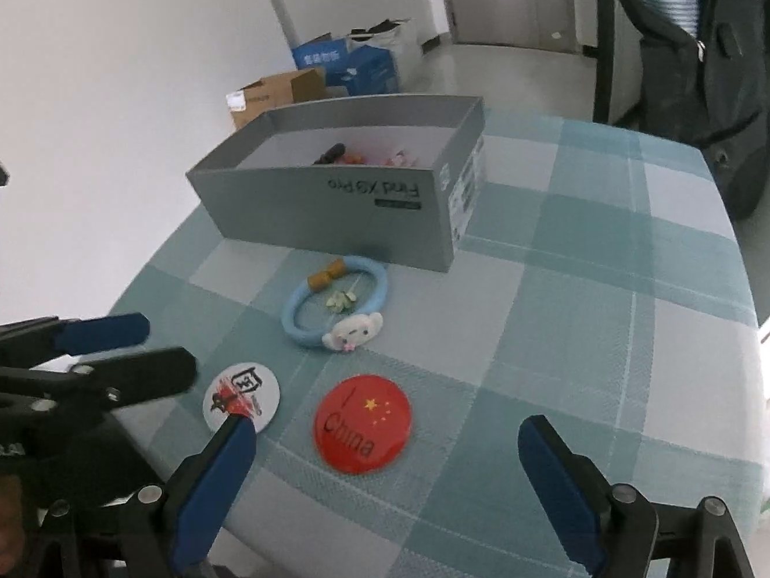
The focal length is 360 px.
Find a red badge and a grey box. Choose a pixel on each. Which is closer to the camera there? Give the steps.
Red badge: at (361, 425), depth ≈ 13.6 cm
Grey box: at (345, 200), depth ≈ 17.2 cm
Compare the depths: 13.6 < 17.2
Answer: red badge
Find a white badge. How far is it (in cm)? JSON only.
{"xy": [241, 388], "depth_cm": 16.2}
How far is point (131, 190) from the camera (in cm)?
76.6
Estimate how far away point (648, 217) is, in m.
0.178
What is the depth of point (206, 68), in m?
0.796
